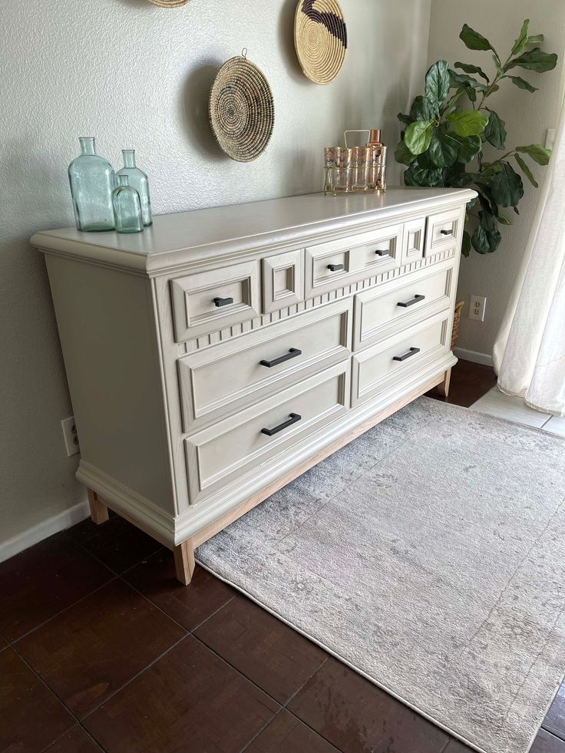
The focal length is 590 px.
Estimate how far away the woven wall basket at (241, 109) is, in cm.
203.1
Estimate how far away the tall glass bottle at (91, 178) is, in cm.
157.7
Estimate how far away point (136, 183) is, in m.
1.615
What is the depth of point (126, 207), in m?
1.537
